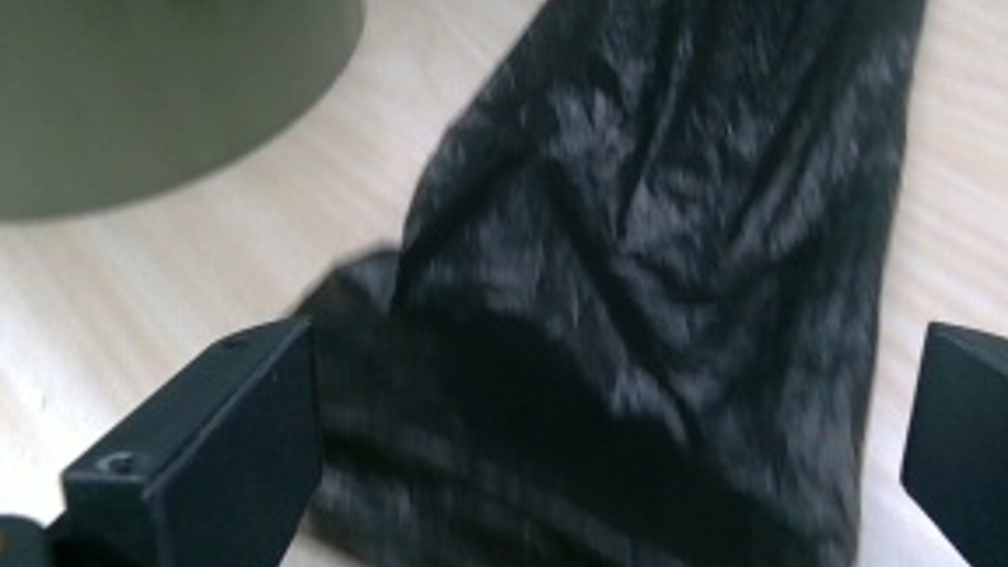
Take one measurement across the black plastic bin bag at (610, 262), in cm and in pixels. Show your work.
Real size ~ 10.8 cm
Endpoints: (408, 234), (876, 299)
Size in the image = sqrt((876 - 408)**2 + (299 - 234)**2) = 472 px
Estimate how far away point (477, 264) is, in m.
0.166
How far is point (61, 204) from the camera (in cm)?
18.8
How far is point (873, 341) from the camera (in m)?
0.166
